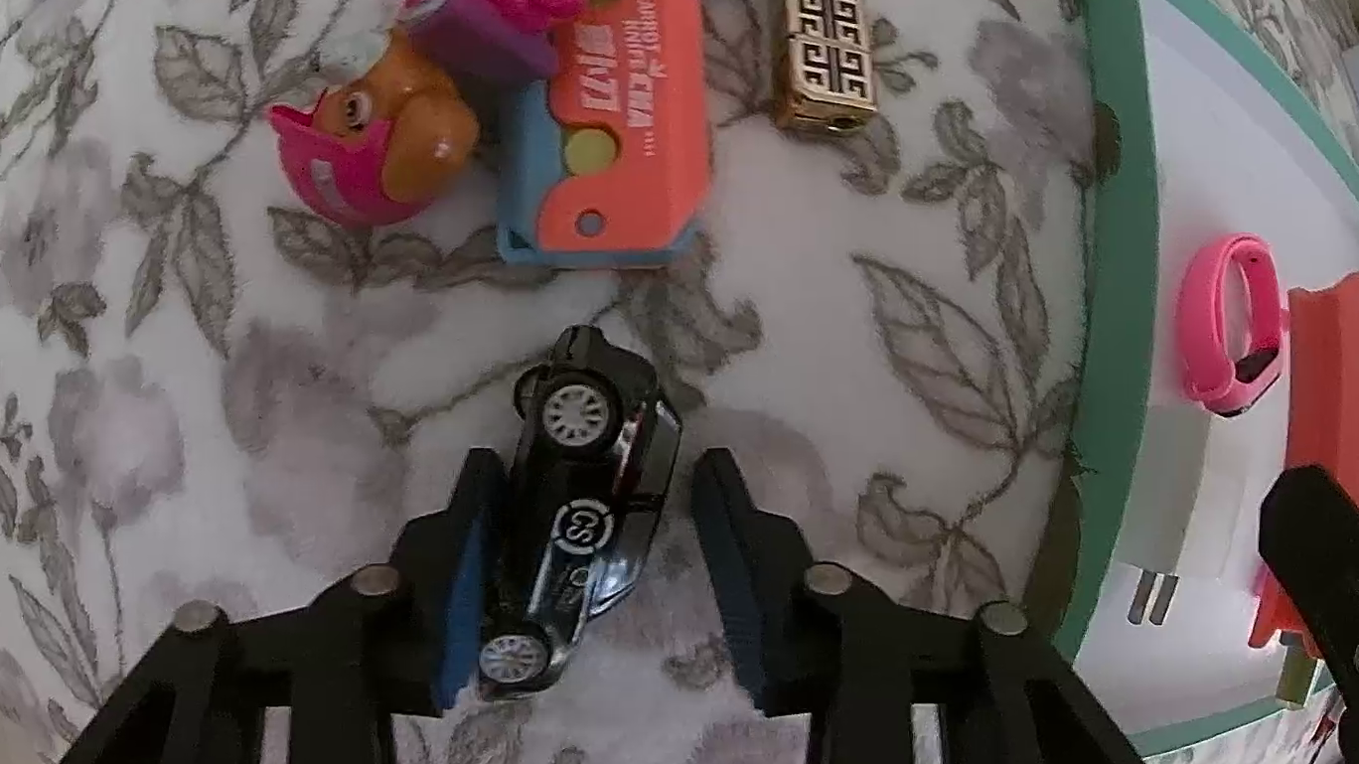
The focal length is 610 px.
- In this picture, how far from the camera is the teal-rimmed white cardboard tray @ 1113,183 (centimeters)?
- Roughly 11.7 centimeters.
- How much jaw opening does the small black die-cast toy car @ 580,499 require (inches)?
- Around 1.1 inches across.
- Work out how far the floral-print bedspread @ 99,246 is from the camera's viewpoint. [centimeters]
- Depth: 13.9 centimeters.
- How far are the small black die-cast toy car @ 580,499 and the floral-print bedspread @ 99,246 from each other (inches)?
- Roughly 6.3 inches in a straight line.
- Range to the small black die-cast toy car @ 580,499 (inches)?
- That's 3.8 inches.
